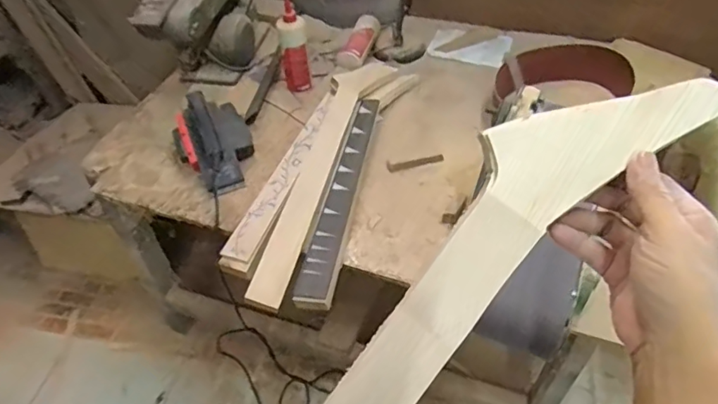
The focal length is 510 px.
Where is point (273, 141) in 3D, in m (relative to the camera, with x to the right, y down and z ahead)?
(-0.195, -0.137, 1.163)

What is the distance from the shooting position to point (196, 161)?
1070mm

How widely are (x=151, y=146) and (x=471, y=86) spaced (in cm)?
78.3

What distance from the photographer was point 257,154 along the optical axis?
44.45 inches

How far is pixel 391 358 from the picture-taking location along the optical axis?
0.387 m

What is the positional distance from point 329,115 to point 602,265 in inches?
31.41

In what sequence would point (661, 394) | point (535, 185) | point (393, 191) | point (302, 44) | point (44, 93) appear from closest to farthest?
point (661, 394) → point (535, 185) → point (393, 191) → point (302, 44) → point (44, 93)

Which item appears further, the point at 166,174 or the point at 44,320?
the point at 44,320

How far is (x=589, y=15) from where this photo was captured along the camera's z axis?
60.64 inches

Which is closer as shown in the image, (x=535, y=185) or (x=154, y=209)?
(x=535, y=185)

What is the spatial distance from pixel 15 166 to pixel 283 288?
1.184 metres

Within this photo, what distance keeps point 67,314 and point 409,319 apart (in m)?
1.638

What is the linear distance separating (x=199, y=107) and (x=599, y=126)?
90.0cm

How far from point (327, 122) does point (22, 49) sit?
1.483 m

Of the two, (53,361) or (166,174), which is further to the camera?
(53,361)

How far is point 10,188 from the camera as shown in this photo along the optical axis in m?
1.564

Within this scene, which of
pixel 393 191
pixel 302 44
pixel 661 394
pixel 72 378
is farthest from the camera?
pixel 72 378

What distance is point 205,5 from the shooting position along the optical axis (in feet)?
3.741

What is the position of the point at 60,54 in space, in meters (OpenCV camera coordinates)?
(-1.260, -0.624, 2.164)

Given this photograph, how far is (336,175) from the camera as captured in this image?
1020mm

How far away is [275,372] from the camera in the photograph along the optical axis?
1.533m

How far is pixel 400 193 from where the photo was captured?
1047mm

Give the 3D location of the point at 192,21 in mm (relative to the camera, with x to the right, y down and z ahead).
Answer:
(-353, -384, 1087)
